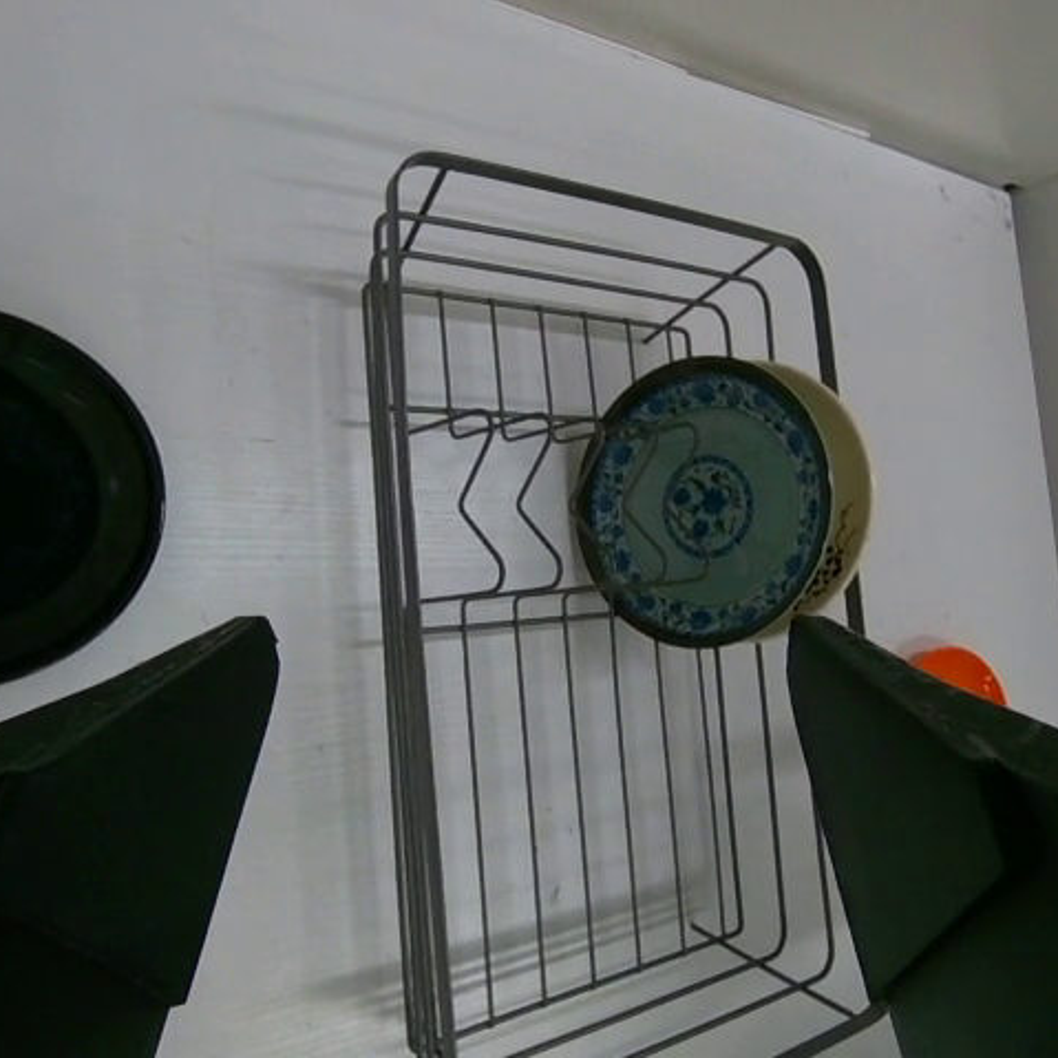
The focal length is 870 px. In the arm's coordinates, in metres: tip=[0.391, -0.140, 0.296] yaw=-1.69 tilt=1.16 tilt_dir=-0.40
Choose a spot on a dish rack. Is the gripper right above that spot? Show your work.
Dish rack: pixel (608, 838)
Where the gripper would land: (210, 680)
Offset right in the image: about 0.219 m
Offset up in the image: about -0.086 m
Image right, in the arm's axes = (cos(yaw), sin(yaw)) = (cos(-1.69), sin(-1.69)) = (-0.119, -0.993)
Image up, in the arm's axes = (-sin(yaw), cos(yaw)) = (0.993, -0.119)
Move = offset right * image right + offset up * image up = 0.219 * (-0.119, -0.993) + (-0.086) * (0.993, -0.119) = (-0.111, -0.207) m
Target = tip + move = (0.391, -0.140) + (-0.111, -0.207) = (0.280, -0.347) m
Distance to move = sqrt((-0.111)^2 + (-0.207)^2) = 0.235 m
Lined up (within 0.02 m)? 0.235 >= 0.02, so no
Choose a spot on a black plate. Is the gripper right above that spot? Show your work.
Black plate: pixel (5, 478)
Where the gripper would land: (210, 680)
Offset right in the image: about -0.086 m
Offset up in the image: about 0.078 m
Image right, in the arm's axes = (cos(yaw), sin(yaw)) = (cos(-1.69), sin(-1.69)) = (-0.119, -0.993)
Image up, in the arm's axes = (-sin(yaw), cos(yaw)) = (0.993, -0.119)
Move = offset right * image right + offset up * image up = -0.086 * (-0.119, -0.993) + 0.078 * (0.993, -0.119) = (0.088, 0.076) m
Target = tip + move = (0.391, -0.140) + (0.088, 0.076) = (0.479, -0.064) m
Distance to move = sqrt(0.088^2 + 0.076^2) = 0.116 m
Lined up (within 0.02 m)? 0.116 >= 0.02, so no
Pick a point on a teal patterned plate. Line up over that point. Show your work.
Teal patterned plate: pixel (701, 504)
Where the gripper would land: (210, 680)
Offset right in the image: about 0.226 m
Offset up in the image: about 0.091 m
Image right, in the arm's axes = (cos(yaw), sin(yaw)) = (cos(-1.69), sin(-1.69)) = (-0.119, -0.993)
Image up, in the arm's axes = (-sin(yaw), cos(yaw)) = (0.993, -0.119)
Move = offset right * image right + offset up * image up = 0.226 * (-0.119, -0.993) + 0.091 * (0.993, -0.119) = (0.063, -0.235) m
Target = tip + move = (0.391, -0.140) + (0.063, -0.235) = (0.454, -0.375) m
Distance to move = sqrt(0.063^2 + (-0.235)^2) = 0.243 m
Lined up before moving (within 0.02 m)? 0.243 >= 0.02, so no
